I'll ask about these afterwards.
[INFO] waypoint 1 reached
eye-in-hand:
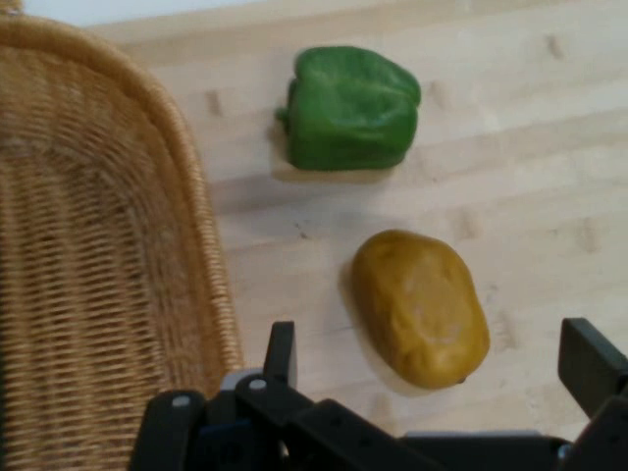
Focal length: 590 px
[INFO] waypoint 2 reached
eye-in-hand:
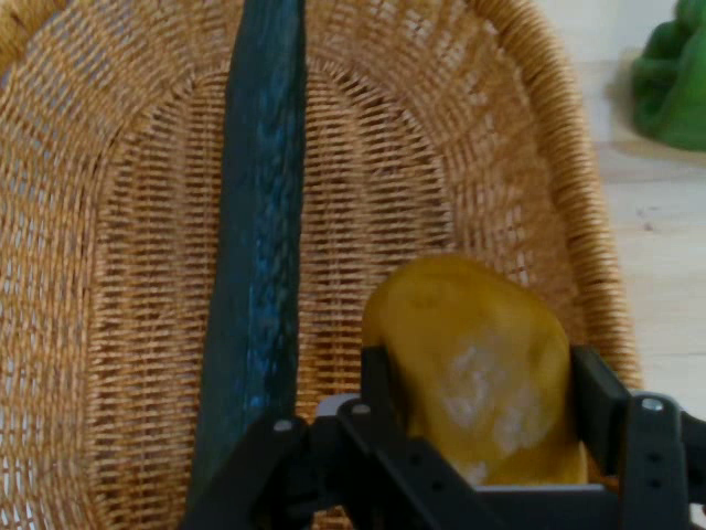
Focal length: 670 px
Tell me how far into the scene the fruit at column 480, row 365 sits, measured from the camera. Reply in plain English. The camera sees the fruit at column 480, row 365 at a depth of 16.3 cm.
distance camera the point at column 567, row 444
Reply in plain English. By my estimate, the point at column 567, row 444 is 16.2 cm from the camera.
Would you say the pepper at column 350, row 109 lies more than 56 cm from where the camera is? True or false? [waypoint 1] False
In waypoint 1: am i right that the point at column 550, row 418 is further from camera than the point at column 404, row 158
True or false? False
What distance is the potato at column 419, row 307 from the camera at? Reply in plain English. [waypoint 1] From the lens, the potato at column 419, row 307 is about 32.1 cm away.
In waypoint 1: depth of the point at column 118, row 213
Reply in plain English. Relative to the camera, the point at column 118, row 213 sits at a depth of 37.7 cm.
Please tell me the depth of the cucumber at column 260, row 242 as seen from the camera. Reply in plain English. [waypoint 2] Along the camera's viewing axis, the cucumber at column 260, row 242 is 27.3 cm out.
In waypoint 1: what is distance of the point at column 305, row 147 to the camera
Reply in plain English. Relative to the camera, the point at column 305, row 147 sits at a depth of 35.9 cm.
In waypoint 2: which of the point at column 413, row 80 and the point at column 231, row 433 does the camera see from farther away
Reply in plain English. Looking at the point at column 413, row 80 and the point at column 231, row 433, the one further back is the point at column 413, row 80.
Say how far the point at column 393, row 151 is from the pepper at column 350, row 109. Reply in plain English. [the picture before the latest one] A straight line from the point at column 393, row 151 to the pepper at column 350, row 109 would be 3.9 cm long.
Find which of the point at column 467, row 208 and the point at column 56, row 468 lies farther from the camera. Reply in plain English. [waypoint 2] Of the two, the point at column 467, row 208 and the point at column 56, row 468, the farther is the point at column 467, row 208.
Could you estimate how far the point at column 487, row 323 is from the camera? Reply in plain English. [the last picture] From where the picture was taken, the point at column 487, row 323 is about 16.9 cm away.
